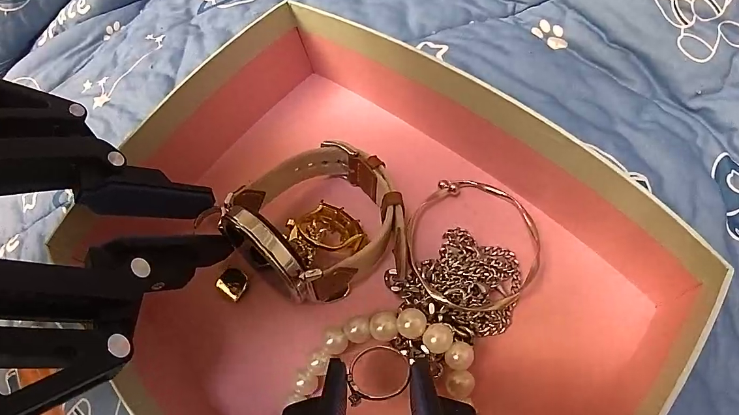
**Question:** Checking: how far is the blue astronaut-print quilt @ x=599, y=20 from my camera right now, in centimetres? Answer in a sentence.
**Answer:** Looking through the camera, the blue astronaut-print quilt @ x=599, y=20 is about 15.8 cm away.

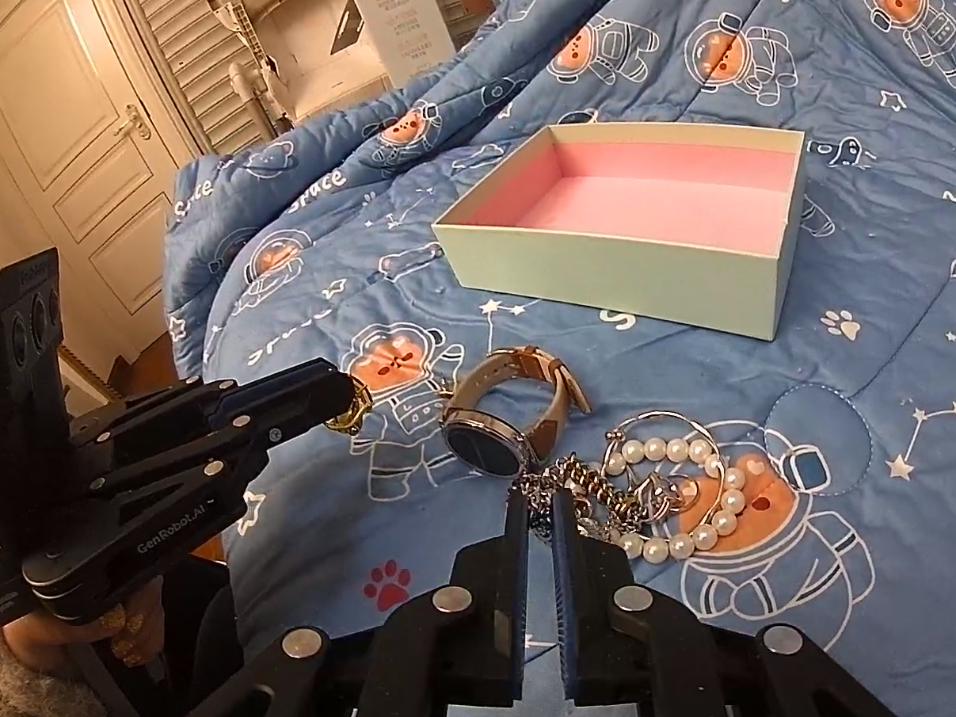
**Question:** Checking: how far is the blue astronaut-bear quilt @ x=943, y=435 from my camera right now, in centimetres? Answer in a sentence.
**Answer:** Looking through the camera, the blue astronaut-bear quilt @ x=943, y=435 is about 15.7 cm away.

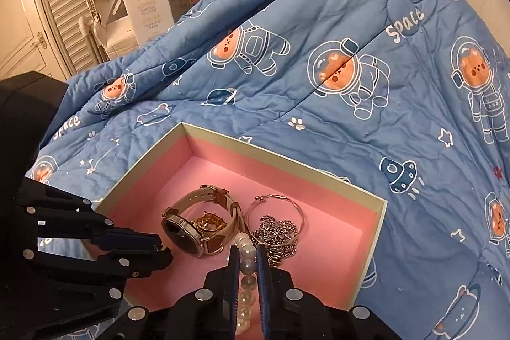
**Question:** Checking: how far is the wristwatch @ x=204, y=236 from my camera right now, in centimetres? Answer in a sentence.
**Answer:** Looking through the camera, the wristwatch @ x=204, y=236 is about 15.8 cm away.

